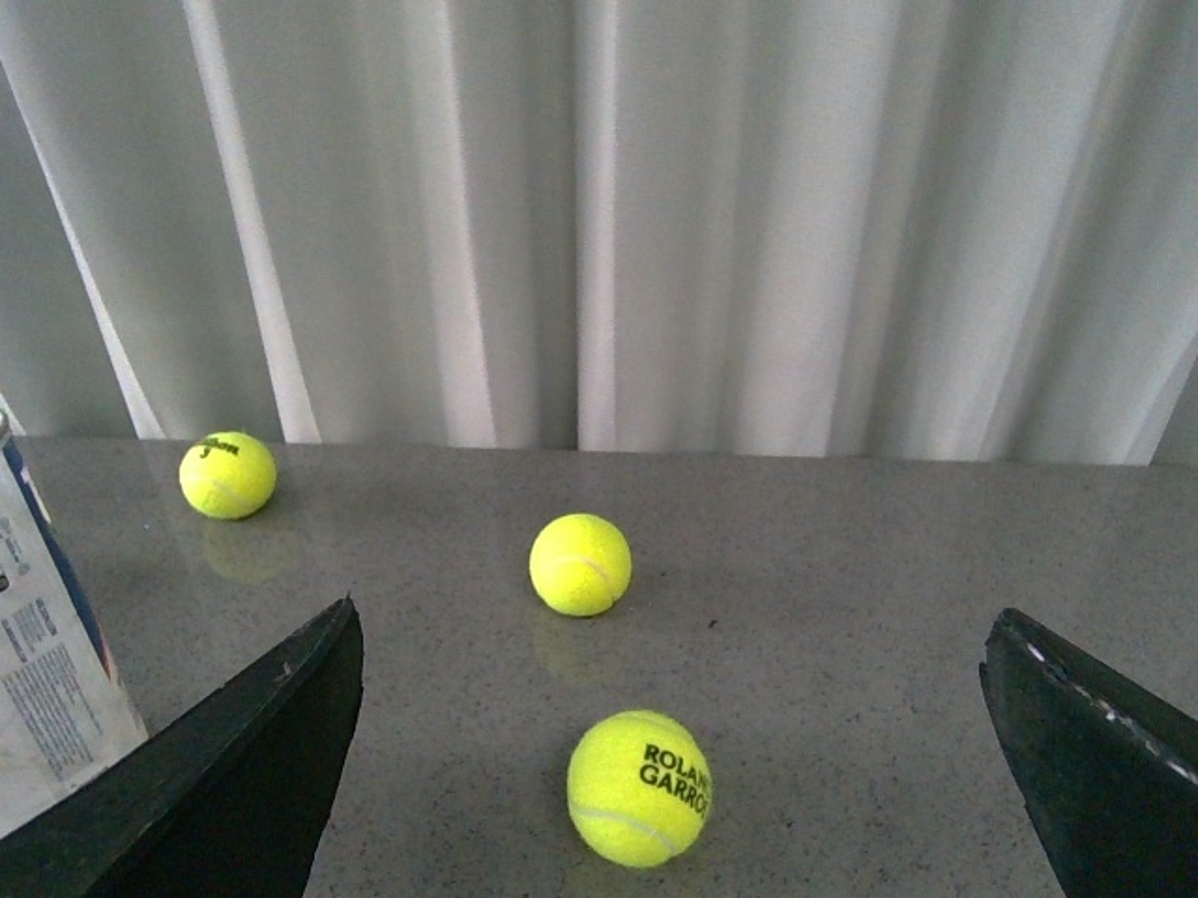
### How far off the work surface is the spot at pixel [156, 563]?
Measured up from the work surface, the spot at pixel [156, 563] is at 0.0 in.

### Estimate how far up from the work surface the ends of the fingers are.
To bring its tips level with the work surface, the hand must descend 10.7 in.

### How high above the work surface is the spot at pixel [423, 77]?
The spot at pixel [423, 77] is 12.5 in above the work surface.

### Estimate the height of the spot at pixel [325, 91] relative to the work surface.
Measured up from the work surface, the spot at pixel [325, 91] is at 12.0 in.

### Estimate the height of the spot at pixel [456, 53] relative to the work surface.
Measured up from the work surface, the spot at pixel [456, 53] is at 13.1 in.

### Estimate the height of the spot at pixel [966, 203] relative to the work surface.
The spot at pixel [966, 203] is 9.2 in above the work surface.

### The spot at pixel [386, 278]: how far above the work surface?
Measured up from the work surface, the spot at pixel [386, 278] is at 6.3 in.

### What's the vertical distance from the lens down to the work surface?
The lens's height over the work surface is 13.4 in.

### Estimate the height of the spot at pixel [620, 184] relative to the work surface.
The spot at pixel [620, 184] is 9.7 in above the work surface.

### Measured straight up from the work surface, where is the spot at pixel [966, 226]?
Measured up from the work surface, the spot at pixel [966, 226] is at 8.5 in.

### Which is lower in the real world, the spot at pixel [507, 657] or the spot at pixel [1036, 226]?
The one that's lower is the spot at pixel [507, 657].

